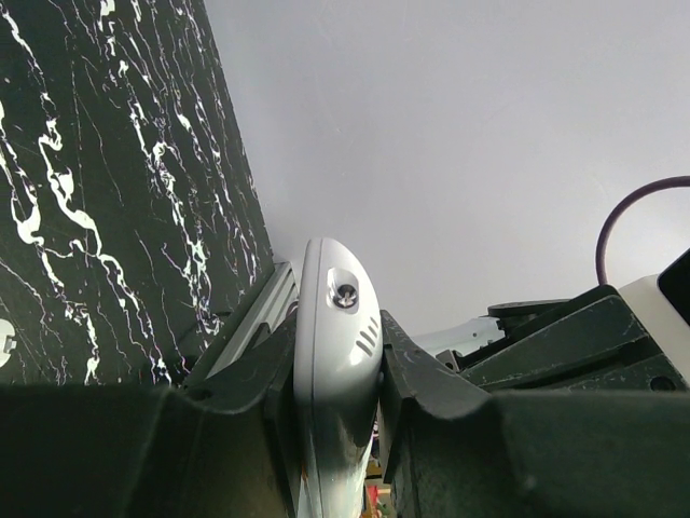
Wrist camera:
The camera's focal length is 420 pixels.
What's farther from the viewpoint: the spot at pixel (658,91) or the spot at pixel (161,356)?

The spot at pixel (658,91)

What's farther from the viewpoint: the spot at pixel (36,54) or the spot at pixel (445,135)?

The spot at pixel (445,135)

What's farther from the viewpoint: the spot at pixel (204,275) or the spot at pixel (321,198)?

The spot at pixel (321,198)

